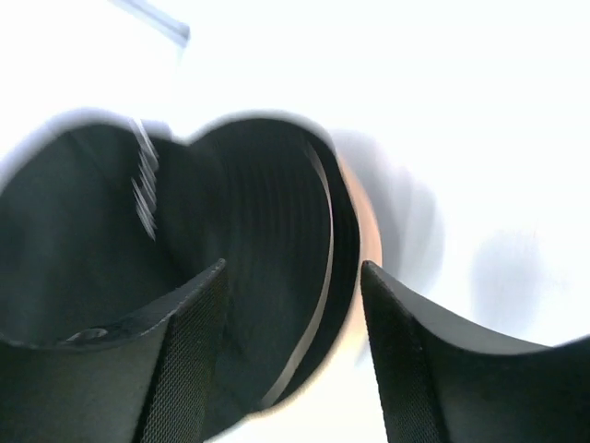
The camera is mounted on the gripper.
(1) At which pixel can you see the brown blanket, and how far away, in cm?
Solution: I can't see the brown blanket here.
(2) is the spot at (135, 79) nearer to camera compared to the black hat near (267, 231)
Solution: No
